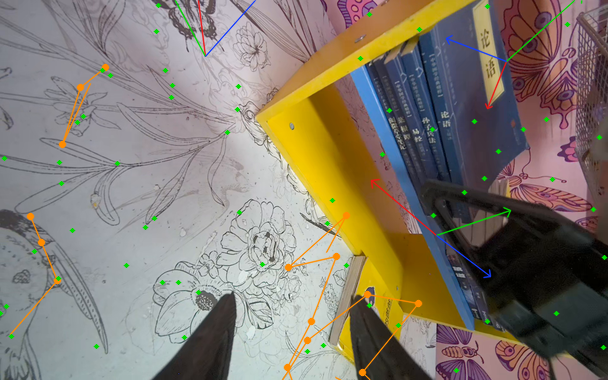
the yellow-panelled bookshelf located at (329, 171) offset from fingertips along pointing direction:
11 inches
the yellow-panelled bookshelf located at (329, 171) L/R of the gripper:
Right
